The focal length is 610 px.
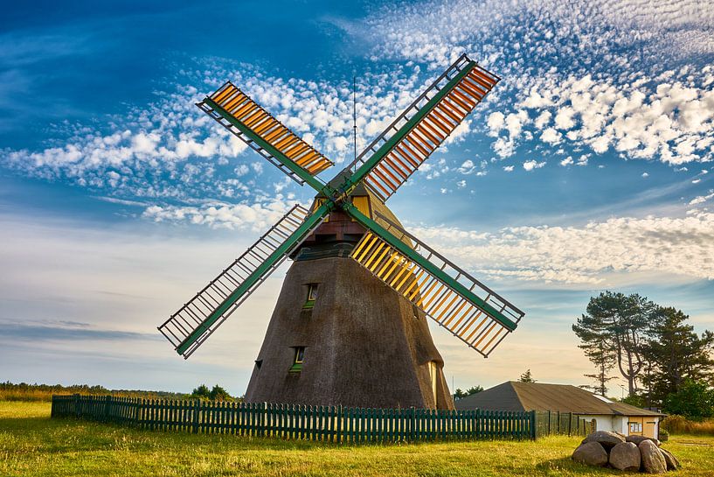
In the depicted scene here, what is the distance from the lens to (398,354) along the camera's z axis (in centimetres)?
1616

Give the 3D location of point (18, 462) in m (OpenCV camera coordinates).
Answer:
(-6.14, 4.06, 11.03)

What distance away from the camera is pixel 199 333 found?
1670cm

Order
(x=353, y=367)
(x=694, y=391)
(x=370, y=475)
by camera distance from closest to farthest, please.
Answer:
(x=370, y=475) < (x=353, y=367) < (x=694, y=391)

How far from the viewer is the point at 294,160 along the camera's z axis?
744 inches

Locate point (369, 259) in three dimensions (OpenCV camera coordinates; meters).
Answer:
(0.34, 0.58, 16.77)

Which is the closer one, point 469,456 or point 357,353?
point 469,456

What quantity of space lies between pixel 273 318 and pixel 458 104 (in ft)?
28.3

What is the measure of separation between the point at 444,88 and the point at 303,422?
10.7 m

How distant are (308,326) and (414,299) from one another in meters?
3.03

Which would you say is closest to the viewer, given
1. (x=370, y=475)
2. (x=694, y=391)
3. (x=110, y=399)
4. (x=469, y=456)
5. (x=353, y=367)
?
(x=370, y=475)

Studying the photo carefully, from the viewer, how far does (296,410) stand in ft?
48.7

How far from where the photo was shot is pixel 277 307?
58.6ft

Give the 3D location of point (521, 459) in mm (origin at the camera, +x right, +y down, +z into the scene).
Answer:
(3457, 4634, 12789)

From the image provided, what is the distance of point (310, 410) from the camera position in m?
14.7

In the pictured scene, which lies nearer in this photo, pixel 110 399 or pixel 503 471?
pixel 503 471

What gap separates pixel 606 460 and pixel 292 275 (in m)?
9.48

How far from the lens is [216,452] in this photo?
1259 centimetres

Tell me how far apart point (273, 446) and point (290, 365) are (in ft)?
9.66

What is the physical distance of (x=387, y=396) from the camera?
1577 cm

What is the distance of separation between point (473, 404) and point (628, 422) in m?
8.01

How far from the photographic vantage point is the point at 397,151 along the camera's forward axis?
1825 centimetres

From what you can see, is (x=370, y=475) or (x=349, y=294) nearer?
(x=370, y=475)
